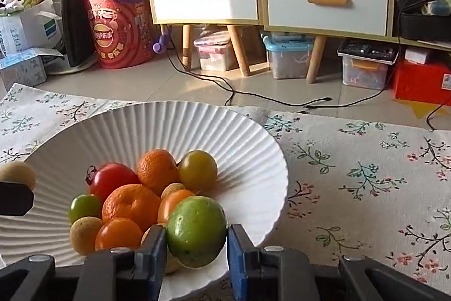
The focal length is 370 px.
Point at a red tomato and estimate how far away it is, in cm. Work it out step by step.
Location: (112, 177)
Edges: (89, 189), (130, 168)
Size in pixels = √((130 - 89)² + (189 - 168)²) = 46 px
Physical size ≈ 3.5 cm
Depth = focal length · physical size / size in pixels = 370 · 3.5 / 46 = 28.2 cm
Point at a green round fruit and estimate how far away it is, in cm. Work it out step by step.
Location: (197, 221)
Edges: (196, 196), (196, 268)
Size in pixels = 268 - 196 = 72 px
Physical size ≈ 2.7 cm
Depth = focal length · physical size / size in pixels = 370 · 2.7 / 72 = 13.9 cm
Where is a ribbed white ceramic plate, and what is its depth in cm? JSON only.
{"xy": [249, 190], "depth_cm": 24.8}
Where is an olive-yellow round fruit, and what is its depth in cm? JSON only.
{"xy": [84, 230], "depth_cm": 22.2}
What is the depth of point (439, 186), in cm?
25.7
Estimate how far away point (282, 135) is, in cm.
34.3
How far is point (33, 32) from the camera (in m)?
1.489
